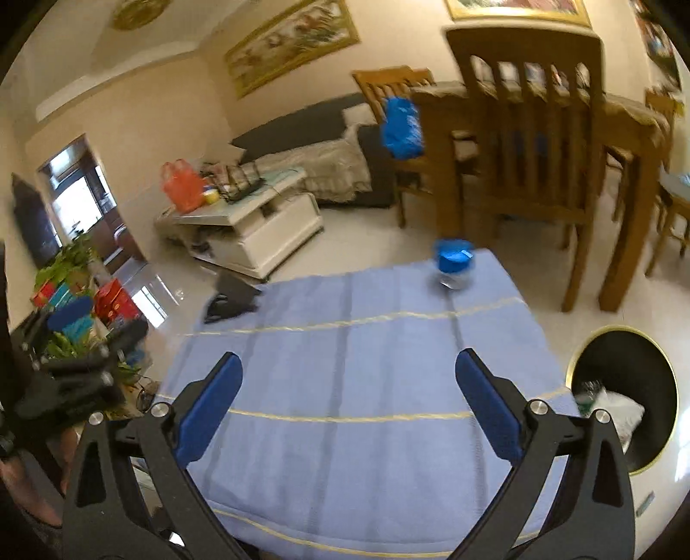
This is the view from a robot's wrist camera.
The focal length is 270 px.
Prompt: How much is the distance from point (432, 449) to point (408, 252)? Report lengths in m. Round it. Reply in plain English.
Response: Around 1.1 meters, point to point.

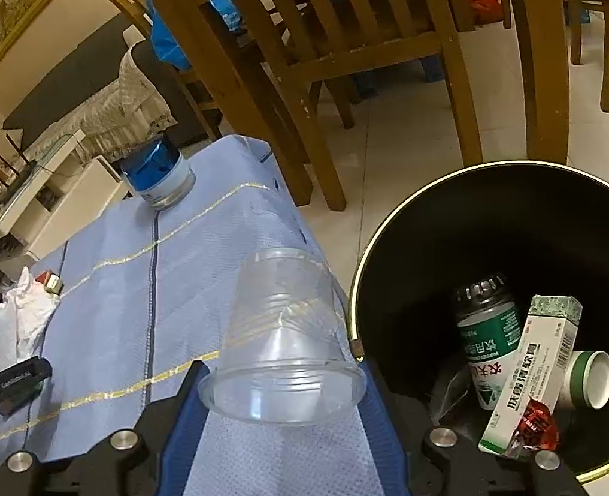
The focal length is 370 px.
Prompt: How much is the distance from point (78, 7) to point (318, 432)? Report lengths in m. Round it. Reply in plain English.
Response: Around 3.0 meters, point to point.

